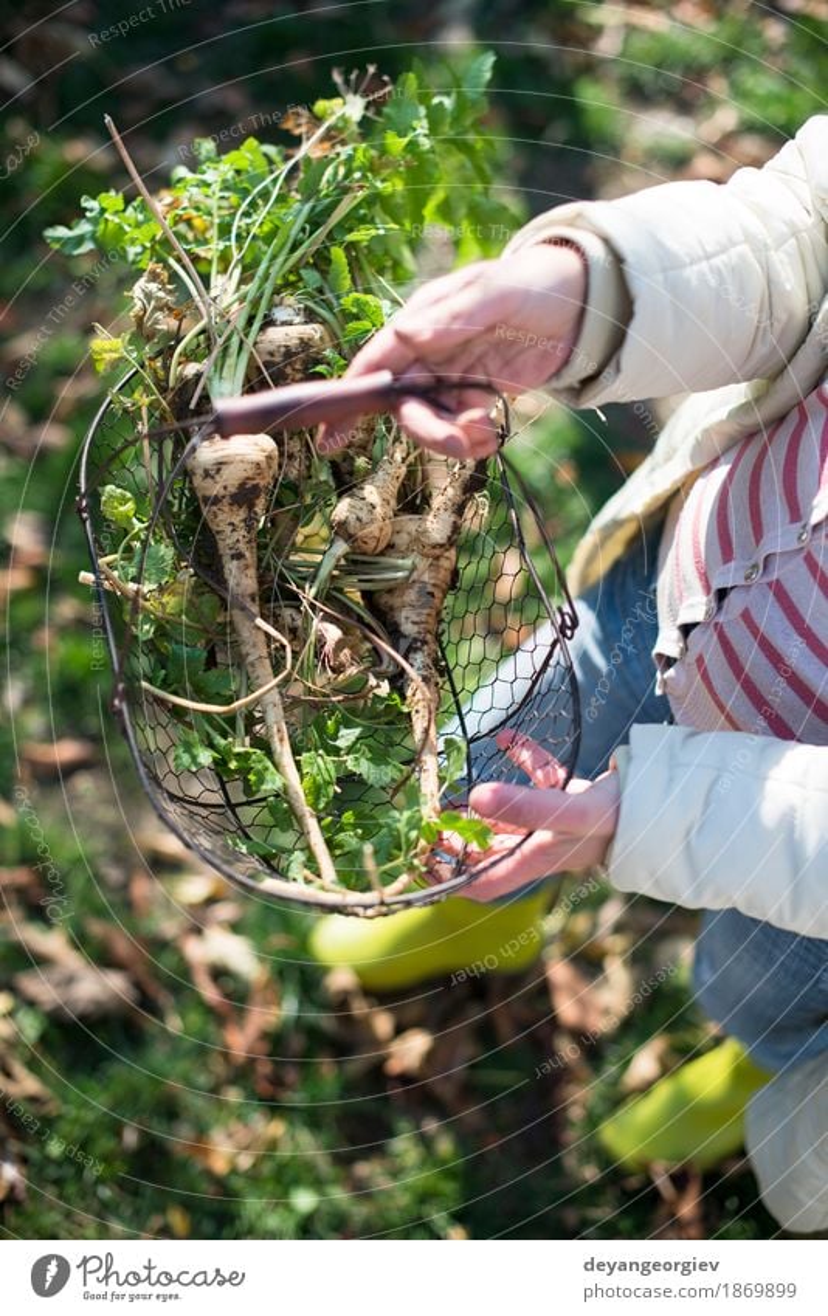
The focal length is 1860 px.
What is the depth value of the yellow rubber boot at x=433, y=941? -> Its depth is about 1.505 m.
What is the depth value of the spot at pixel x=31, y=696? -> Its depth is about 1.647 m.
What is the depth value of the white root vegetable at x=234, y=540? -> Its depth is about 1.016 m.
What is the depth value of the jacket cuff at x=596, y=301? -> Its depth is about 0.960 m.
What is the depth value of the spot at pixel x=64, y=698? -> Its depth is about 1.647 m.
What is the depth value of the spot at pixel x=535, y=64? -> Its depth is about 1.904 m.
